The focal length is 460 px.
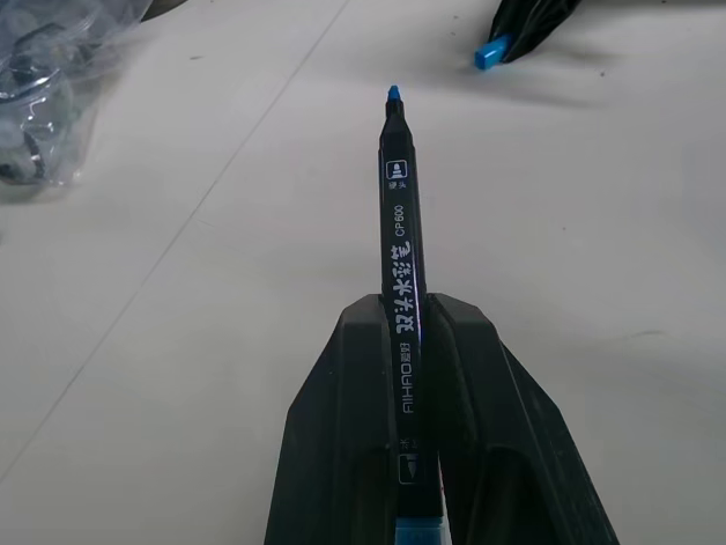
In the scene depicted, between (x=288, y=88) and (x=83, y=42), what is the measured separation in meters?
0.201

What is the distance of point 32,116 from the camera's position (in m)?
0.339

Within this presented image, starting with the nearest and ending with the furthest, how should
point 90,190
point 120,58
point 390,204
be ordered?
point 390,204 < point 90,190 < point 120,58

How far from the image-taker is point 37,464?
212 mm

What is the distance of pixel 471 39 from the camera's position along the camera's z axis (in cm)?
28.8

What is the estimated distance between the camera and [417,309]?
0.295 feet

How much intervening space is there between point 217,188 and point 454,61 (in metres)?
0.166

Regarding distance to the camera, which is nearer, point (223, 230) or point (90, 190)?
point (223, 230)

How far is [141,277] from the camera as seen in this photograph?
0.261 metres

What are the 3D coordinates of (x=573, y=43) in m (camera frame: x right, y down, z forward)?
(0.120, -0.131, 0.258)

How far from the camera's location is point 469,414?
6.2 cm

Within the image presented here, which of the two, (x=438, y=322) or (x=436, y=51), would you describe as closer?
(x=438, y=322)

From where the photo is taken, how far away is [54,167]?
0.331m

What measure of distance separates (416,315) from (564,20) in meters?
0.261

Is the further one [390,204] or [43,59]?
[43,59]

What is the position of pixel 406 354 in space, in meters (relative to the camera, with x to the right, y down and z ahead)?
(0.008, 0.015, 0.085)

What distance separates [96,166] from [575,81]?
0.325 m

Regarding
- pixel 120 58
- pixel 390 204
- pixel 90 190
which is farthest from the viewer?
pixel 120 58

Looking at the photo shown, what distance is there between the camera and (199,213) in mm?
276

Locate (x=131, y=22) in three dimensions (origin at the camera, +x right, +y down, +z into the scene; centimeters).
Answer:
(-22.9, -24.7, 44.7)

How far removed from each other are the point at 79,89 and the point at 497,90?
33.2 centimetres

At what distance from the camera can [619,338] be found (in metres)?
0.171
